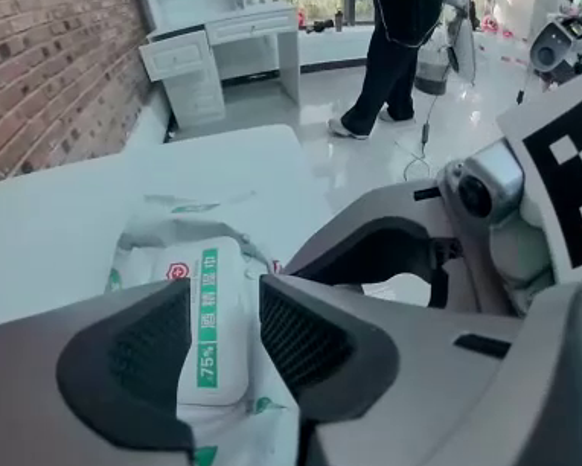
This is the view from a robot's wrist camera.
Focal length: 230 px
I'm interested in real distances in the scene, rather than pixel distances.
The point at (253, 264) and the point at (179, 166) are 6.9 in apart.
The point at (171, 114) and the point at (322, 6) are 78.4 in apart.
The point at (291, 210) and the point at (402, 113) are 67.2 in apart.
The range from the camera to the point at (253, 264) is 5.9 in.
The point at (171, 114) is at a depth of 57.9 in.
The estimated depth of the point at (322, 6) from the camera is 68.2 in.
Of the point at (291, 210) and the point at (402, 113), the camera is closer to the point at (291, 210).
